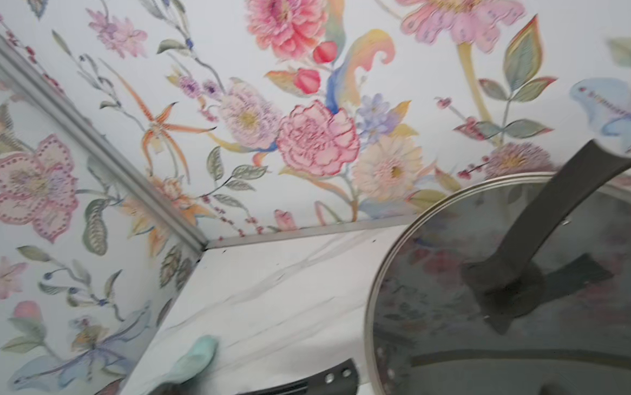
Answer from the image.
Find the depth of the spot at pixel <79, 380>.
The spot at pixel <79, 380> sits about 71.5 cm away.
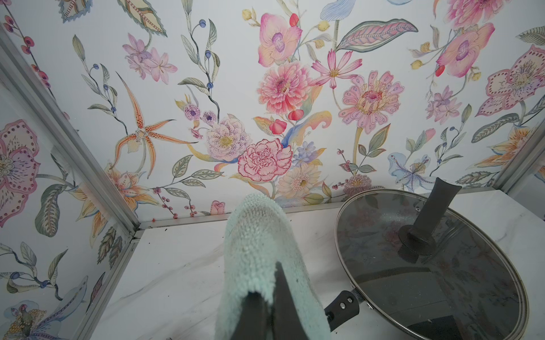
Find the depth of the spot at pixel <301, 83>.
The spot at pixel <301, 83> sits about 42.6 cm away.
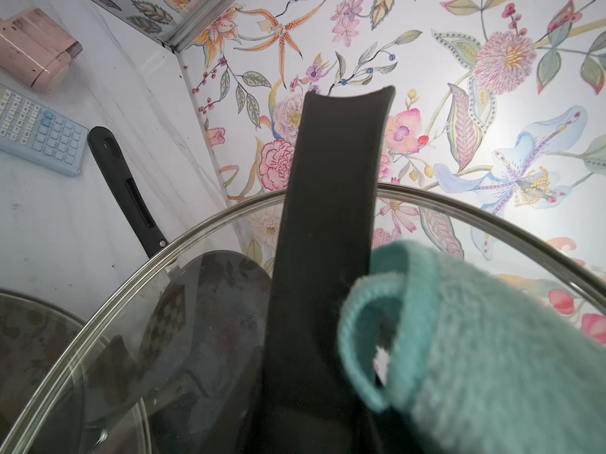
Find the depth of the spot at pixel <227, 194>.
The spot at pixel <227, 194> sits about 67.0 cm away.
